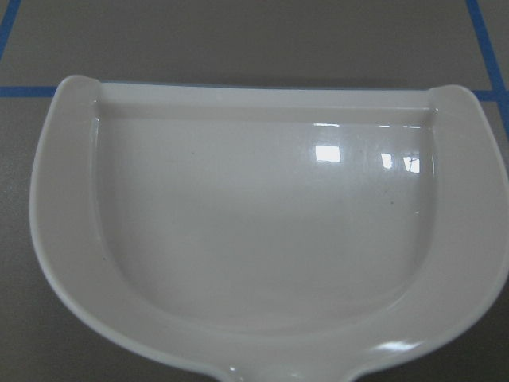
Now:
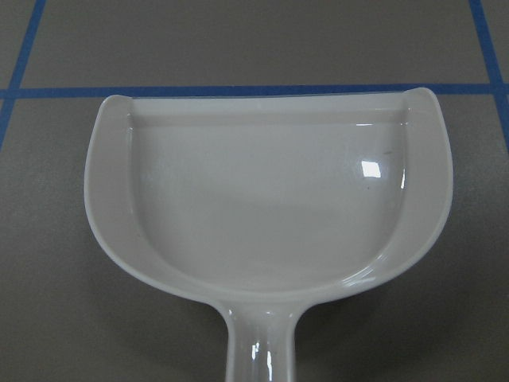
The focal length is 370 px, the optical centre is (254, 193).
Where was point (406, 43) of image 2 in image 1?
[406, 47]
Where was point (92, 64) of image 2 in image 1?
[73, 62]
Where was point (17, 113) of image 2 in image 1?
out of view
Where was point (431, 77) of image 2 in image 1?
[433, 83]
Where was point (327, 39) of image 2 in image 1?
[325, 41]
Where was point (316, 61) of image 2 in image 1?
[315, 64]
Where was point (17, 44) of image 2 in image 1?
out of view
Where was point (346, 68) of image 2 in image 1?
[346, 72]
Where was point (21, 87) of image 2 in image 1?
out of view
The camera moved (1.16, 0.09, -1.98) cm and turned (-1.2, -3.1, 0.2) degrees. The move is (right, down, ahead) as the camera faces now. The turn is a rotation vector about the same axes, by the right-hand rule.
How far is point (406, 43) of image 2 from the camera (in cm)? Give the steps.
In image 1: (406, 47)
Lens distortion: small
Without the rotation = (406, 47) rotated by (1.2, 3.1, -0.2) degrees = (431, 34)
Shift in x = 431 - 406 = 25 px
Pixels from centre = 431 - 254 = 177 px
Depth = (focal length · move right - pixels from centre · move ahead) / shift = (370 · 1.16 - 177 · (-1.98)) / 25 = (429.2 - (-350.46)) / 25 = 779.66 / 25 = 31.2 cm
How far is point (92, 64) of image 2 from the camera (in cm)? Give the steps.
In image 1: (73, 62)
Lens distortion: small
Without the rotation = (73, 62) rotated by (1.2, 3.1, -0.2) degrees = (95, 57)
Shift in y = 57 - 64 = -7 px, too small to triangulate
Depth by eye ≈ 32.0 cm
